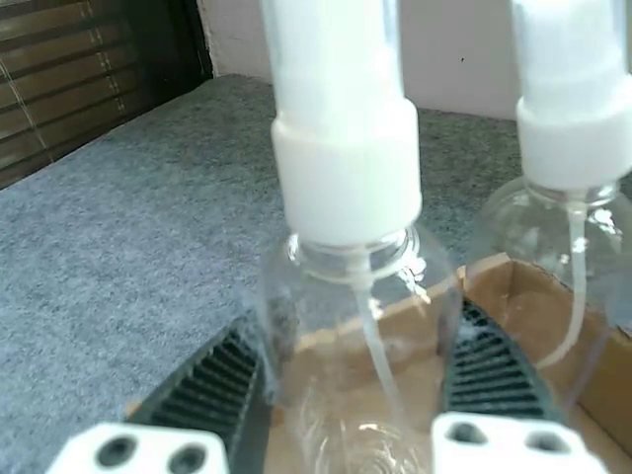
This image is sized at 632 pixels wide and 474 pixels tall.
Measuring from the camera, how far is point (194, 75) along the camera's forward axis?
1.522ft

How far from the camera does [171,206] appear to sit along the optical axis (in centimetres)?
30.3

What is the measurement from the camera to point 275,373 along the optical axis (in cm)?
10.5

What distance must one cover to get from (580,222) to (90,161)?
0.365 metres

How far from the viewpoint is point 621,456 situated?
149mm

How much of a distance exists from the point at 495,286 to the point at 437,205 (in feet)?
0.348

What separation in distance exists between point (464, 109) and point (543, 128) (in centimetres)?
27.0

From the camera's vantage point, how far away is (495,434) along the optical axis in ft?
0.244

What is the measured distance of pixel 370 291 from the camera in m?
0.090

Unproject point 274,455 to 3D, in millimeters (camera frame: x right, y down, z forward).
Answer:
(-14, 76, 154)

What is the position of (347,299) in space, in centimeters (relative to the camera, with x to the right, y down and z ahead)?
(0.7, 1.3, 9.1)

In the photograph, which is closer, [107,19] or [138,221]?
[138,221]

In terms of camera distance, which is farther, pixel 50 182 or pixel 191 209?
pixel 50 182

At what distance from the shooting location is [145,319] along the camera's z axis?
0.226 meters

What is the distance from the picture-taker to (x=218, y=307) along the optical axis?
0.745 ft

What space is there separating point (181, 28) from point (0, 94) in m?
0.166

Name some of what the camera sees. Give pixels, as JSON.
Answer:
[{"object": "clear bottle", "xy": [350, 297]}]

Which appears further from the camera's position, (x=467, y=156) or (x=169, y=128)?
(x=169, y=128)
